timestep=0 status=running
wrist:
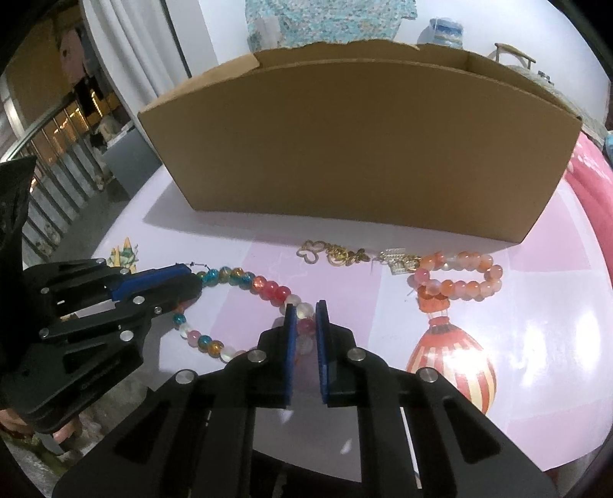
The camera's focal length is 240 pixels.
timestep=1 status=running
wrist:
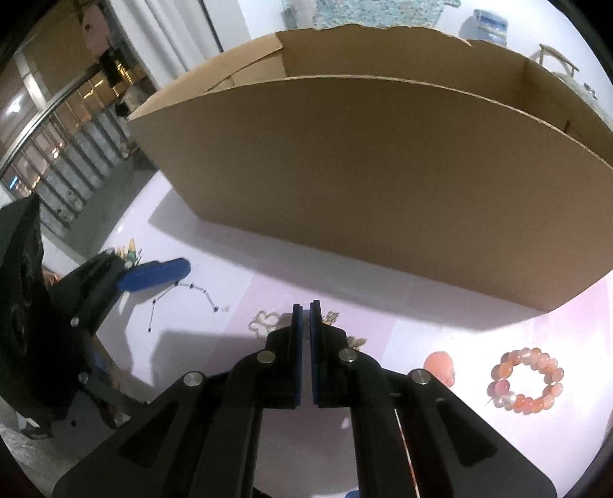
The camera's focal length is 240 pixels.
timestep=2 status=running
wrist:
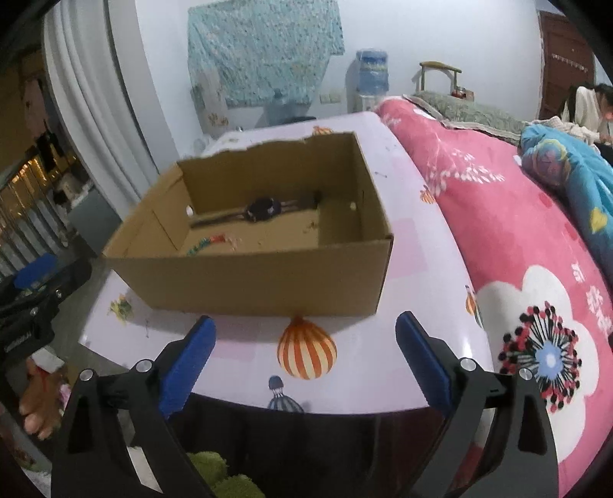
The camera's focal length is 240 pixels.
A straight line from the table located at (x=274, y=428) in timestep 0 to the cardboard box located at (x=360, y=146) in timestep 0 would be 16 cm long.
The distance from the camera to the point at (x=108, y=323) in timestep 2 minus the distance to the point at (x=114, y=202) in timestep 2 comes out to -87 cm.
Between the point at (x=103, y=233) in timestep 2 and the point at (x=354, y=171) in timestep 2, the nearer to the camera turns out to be the point at (x=354, y=171) in timestep 2.
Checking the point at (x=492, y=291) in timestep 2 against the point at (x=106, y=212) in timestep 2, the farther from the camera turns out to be the point at (x=106, y=212) in timestep 2.
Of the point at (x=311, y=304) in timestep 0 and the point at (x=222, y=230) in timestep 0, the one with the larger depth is the point at (x=222, y=230) in timestep 0.
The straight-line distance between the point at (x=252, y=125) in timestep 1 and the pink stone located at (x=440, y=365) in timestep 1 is 15 cm.
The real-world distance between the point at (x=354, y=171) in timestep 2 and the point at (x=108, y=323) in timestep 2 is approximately 46 cm.
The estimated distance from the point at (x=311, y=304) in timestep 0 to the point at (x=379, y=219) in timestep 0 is 8 cm.
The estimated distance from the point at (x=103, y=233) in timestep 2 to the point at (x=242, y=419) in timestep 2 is 163 cm.
